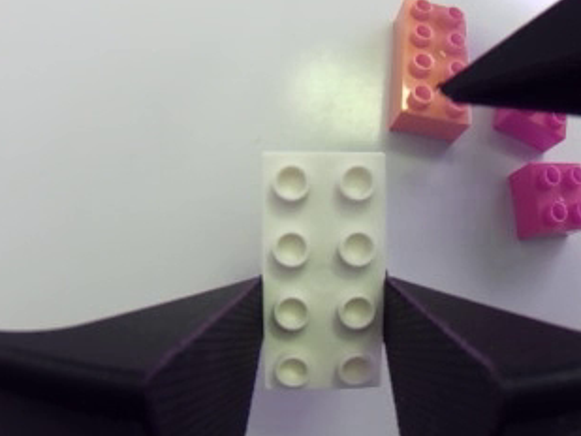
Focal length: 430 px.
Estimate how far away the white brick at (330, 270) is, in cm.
11.3
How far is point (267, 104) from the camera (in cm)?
18.1
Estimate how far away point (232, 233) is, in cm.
16.3
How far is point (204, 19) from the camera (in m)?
0.191
